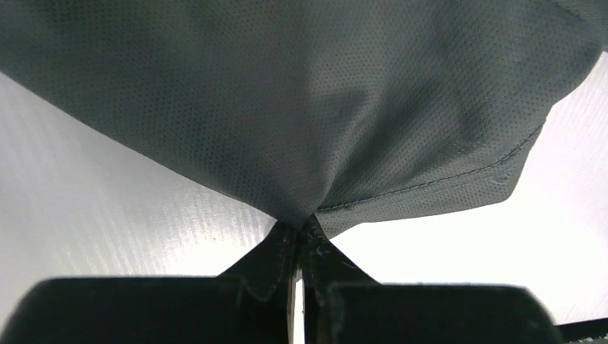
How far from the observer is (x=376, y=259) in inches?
6.96

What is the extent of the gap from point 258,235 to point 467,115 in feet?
0.312

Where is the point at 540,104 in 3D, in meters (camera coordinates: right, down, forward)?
(0.078, -0.022, 0.117)

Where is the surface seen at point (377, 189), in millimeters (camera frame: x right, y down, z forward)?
(28, 7, 137)

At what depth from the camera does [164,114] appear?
11.1cm

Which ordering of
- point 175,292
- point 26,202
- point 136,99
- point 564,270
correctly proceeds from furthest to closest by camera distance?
point 564,270, point 26,202, point 136,99, point 175,292

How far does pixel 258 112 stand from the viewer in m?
0.118

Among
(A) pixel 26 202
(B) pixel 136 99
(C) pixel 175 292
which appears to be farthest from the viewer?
(A) pixel 26 202

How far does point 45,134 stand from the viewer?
115mm

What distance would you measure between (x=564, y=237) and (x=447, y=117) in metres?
0.121

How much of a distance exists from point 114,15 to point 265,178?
66mm

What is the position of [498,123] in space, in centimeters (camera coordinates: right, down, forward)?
(6.6, -1.7, 12.1)

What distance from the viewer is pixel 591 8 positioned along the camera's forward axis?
112 millimetres

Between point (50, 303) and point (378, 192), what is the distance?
4.64 inches

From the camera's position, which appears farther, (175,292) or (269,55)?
(269,55)

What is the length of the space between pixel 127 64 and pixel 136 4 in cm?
1.7

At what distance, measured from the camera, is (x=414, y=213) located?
0.493 feet

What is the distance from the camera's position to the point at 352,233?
6.42 inches

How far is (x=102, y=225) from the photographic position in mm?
140

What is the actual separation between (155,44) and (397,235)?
0.418 ft

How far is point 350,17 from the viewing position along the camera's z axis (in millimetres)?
107

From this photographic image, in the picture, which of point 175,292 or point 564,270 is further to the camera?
point 564,270
